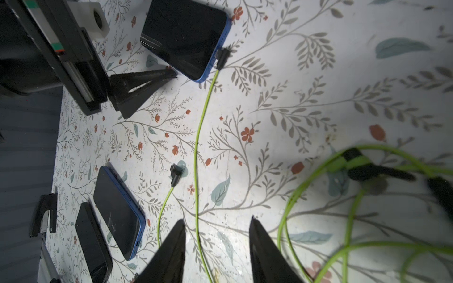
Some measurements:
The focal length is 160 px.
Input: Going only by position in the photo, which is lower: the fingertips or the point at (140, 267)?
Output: The point at (140, 267).
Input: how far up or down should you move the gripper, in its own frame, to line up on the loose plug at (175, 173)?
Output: 1.1 inches down.
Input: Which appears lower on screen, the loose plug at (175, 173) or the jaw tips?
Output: The jaw tips.
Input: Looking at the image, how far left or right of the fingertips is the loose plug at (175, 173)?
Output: 2.1 inches left.
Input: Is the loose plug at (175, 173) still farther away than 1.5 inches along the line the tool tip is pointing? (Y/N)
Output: Y.
